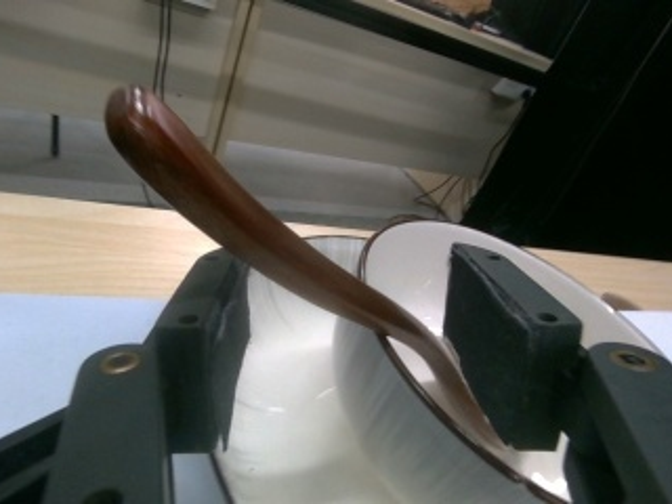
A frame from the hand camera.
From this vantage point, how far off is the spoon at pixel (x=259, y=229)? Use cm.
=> The spoon at pixel (x=259, y=229) has a depth from the camera of 5.7 cm.
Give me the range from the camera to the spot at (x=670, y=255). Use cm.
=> In camera coordinates, the spot at (x=670, y=255) has a depth of 122.9 cm.
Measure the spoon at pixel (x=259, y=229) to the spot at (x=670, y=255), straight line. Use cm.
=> The spoon at pixel (x=259, y=229) and the spot at (x=670, y=255) sit about 146.0 cm from each other.
